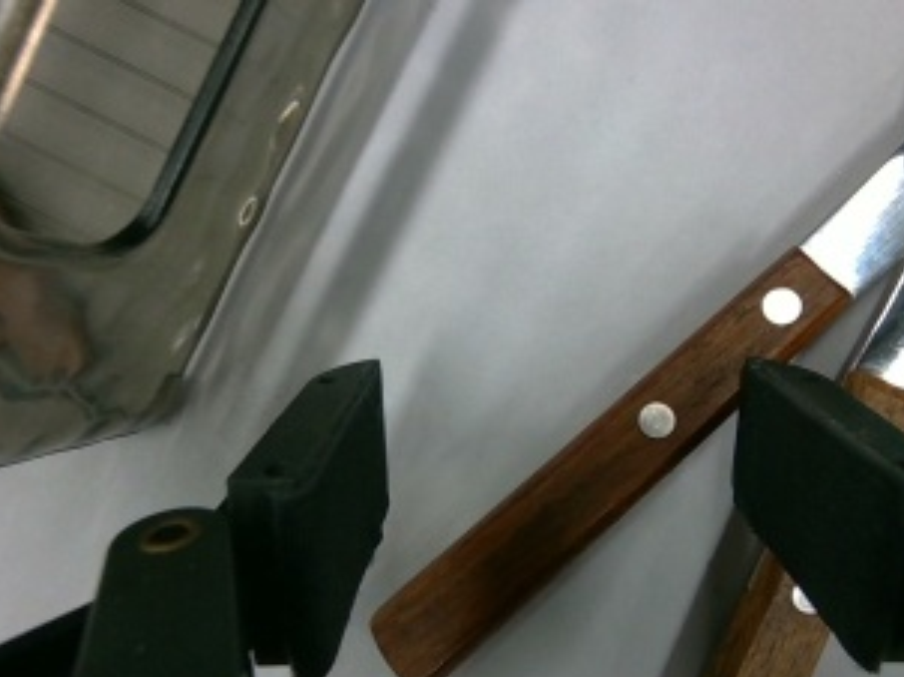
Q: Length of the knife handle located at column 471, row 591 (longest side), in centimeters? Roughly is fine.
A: I make the knife handle located at column 471, row 591 about 10 cm.
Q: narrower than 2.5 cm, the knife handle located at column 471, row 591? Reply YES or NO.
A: YES
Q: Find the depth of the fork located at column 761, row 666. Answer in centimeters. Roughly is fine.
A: I'd estimate 11 cm.
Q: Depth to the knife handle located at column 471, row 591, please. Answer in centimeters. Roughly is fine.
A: It's roughly 11 cm from the lens.
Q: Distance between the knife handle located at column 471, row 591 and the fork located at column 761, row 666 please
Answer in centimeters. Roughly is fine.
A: 5 cm
